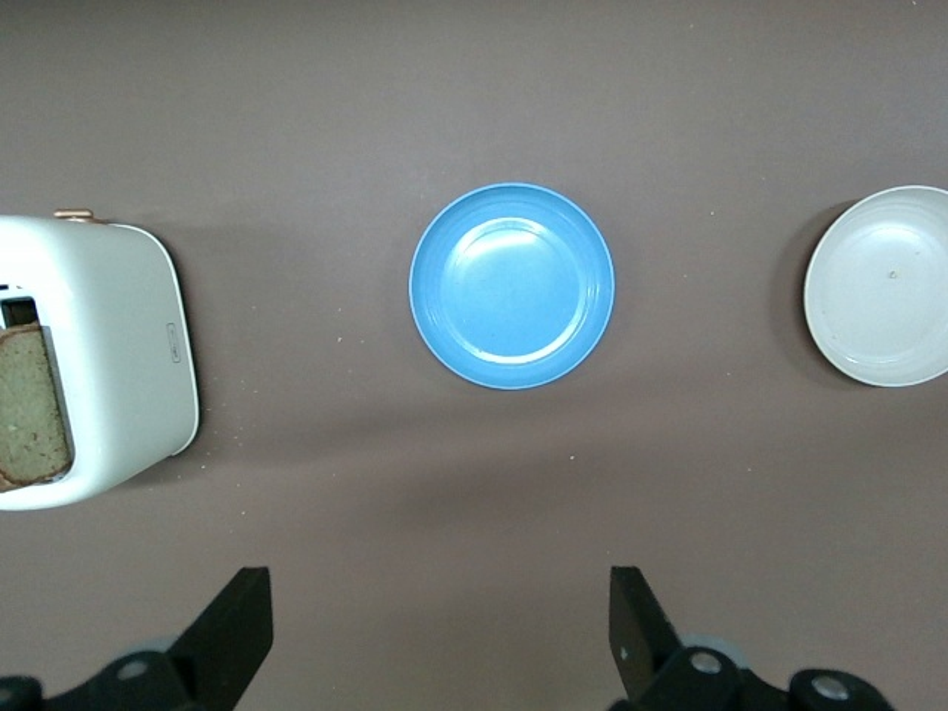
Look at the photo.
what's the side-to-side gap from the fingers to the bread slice 12 inches left
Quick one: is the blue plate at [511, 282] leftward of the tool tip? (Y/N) N
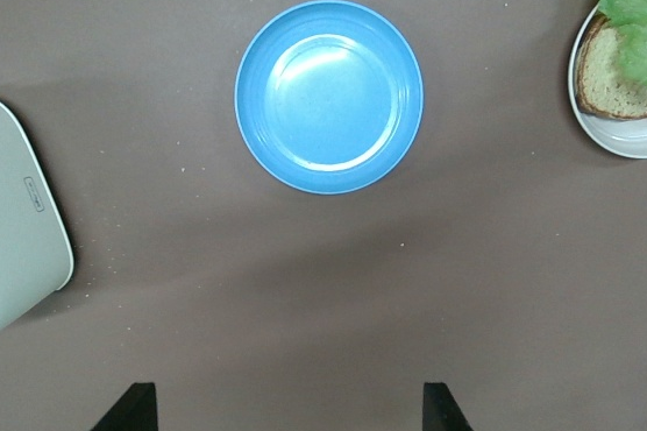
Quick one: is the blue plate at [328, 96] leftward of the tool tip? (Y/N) N
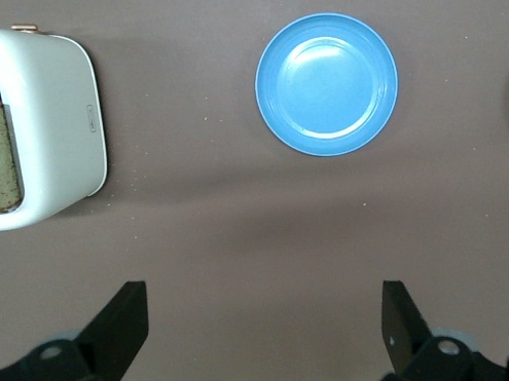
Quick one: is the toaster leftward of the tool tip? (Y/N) Y
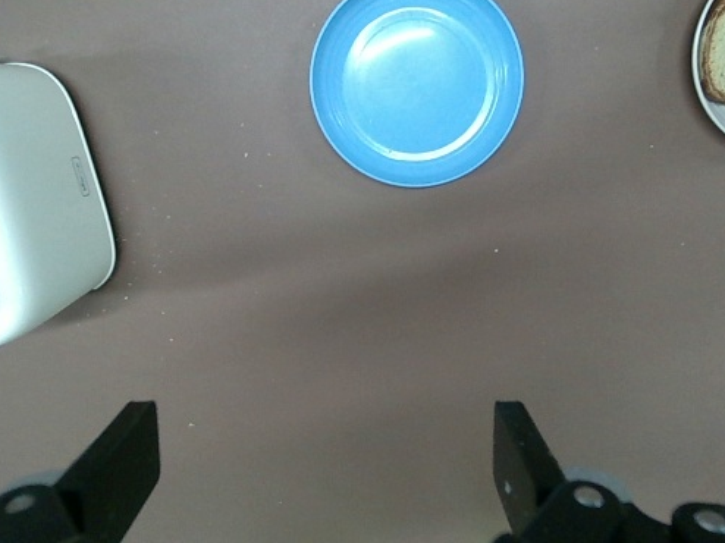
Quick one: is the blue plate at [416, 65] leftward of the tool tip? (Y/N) N
